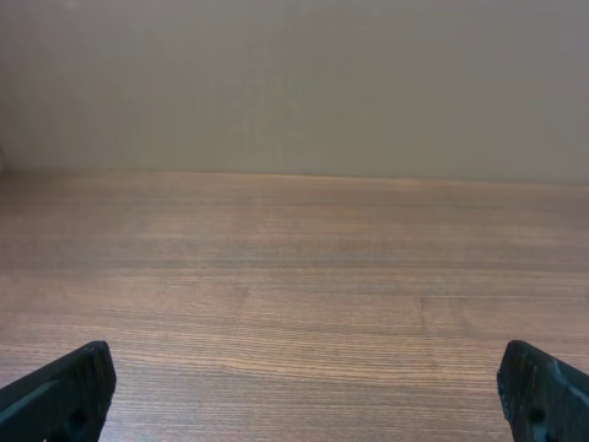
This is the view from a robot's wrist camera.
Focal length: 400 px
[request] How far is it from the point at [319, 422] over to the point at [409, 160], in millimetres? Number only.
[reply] 446
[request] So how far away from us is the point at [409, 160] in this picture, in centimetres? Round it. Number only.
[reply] 61
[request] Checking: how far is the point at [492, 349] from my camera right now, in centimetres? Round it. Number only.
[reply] 32
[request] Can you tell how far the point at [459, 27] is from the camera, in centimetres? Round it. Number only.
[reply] 51
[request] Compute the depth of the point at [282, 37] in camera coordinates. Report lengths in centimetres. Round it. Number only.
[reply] 55
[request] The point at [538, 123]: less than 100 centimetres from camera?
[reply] yes
